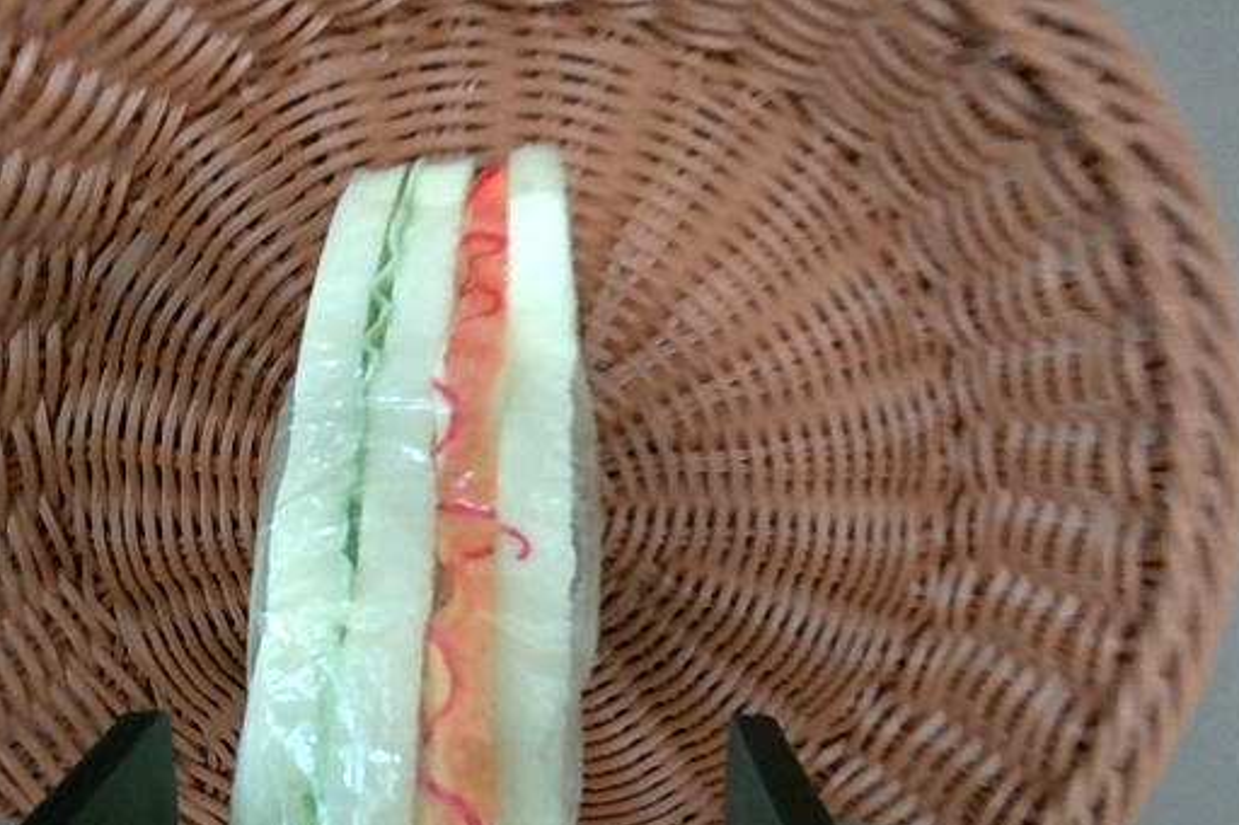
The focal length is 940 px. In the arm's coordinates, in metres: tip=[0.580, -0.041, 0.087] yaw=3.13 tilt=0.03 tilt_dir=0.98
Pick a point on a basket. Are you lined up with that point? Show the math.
Basket: pixel (911, 308)
Going straight down, the gripper lands at: (457, 729)
Offset right in the picture ≈ 0.103 m
Offset up in the picture ≈ 0.068 m
Picture right, in the arm's axes = (cos(yaw), sin(yaw)) = (cos(3.13), sin(3.13)) = (-1.000, 0.012)
Picture up, in the arm's axes = (-sin(yaw), cos(yaw)) = (-0.012, -1.000)
Move = offset right × picture right + offset up × picture up = 0.103 × (-1.000, 0.012) + 0.068 × (-0.012, -1.000) = (-0.104, -0.067) m
Goal = tip + move = (0.580, -0.041) + (-0.104, -0.067) = (0.476, -0.108) m
Length of the move = √((-0.104)² + (-0.067)²) = 0.124 m
Lined up (within 0.02 m)? 0.124 ≥ 0.02, so no
